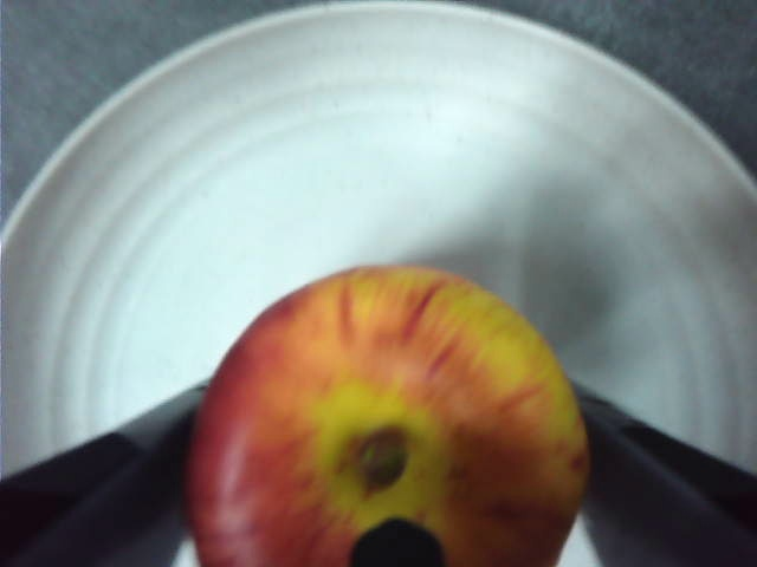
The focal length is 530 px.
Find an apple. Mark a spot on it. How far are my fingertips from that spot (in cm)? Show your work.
Where the fingertips would meet: pixel (387, 384), depth ≈ 13.4 cm
Apple: pixel (390, 392), depth ≈ 8.2 cm
Ahead = object depth - fingertip depth = 8.2 - 13.4 = -5.2 cm
Right of the fingertips ≈ 0.1 cm
Down from the fingertips ≈ -0.9 cm
Distance = sqrt(ahead^2 + right^2 + down^2) = sqrt((-5.2)^2 + 0.1^2 + (-0.9)^2) = 5.3 cm
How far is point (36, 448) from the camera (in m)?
0.14
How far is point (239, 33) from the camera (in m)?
0.13
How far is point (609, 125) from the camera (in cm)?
12.6
